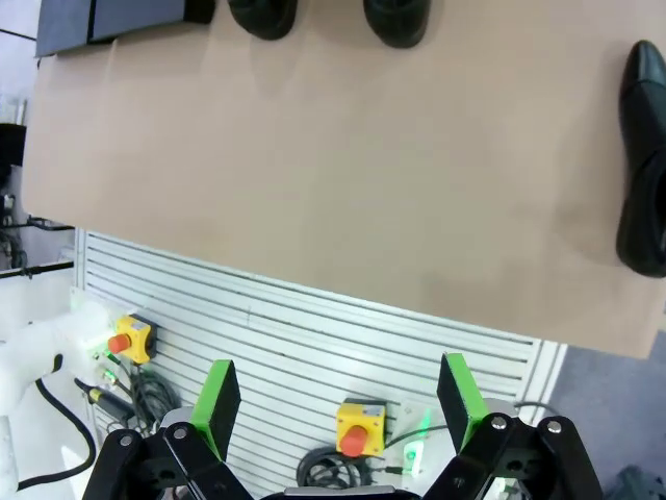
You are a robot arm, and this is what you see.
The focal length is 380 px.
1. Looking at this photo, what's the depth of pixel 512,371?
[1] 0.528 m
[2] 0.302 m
1
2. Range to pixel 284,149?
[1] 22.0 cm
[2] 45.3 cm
2
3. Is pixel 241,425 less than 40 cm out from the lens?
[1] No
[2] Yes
1
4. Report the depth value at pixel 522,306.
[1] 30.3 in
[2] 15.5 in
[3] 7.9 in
2
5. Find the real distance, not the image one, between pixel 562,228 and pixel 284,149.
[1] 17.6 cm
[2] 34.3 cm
2
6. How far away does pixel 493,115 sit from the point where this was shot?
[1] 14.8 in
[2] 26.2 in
1
